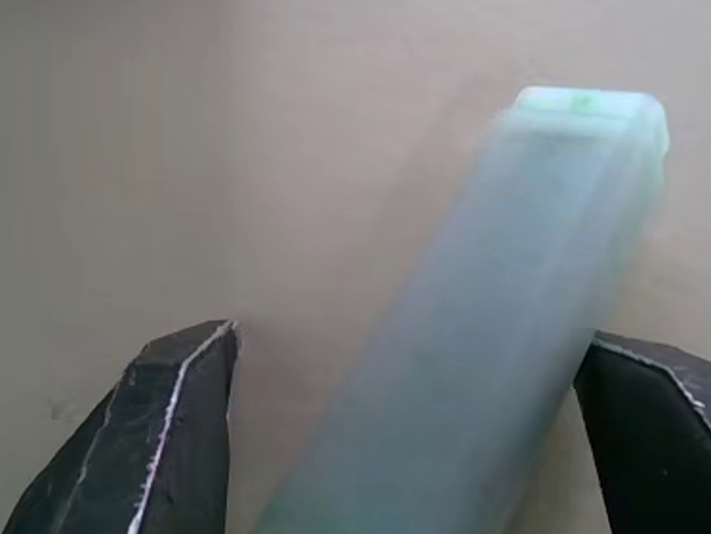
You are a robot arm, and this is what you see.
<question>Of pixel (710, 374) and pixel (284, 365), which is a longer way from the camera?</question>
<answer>Pixel (284, 365)</answer>
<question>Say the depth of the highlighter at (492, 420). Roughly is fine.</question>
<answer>0.09 meters</answer>
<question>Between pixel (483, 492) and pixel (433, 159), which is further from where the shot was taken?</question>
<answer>Pixel (433, 159)</answer>
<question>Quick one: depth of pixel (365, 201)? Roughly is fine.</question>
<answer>0.12 meters</answer>
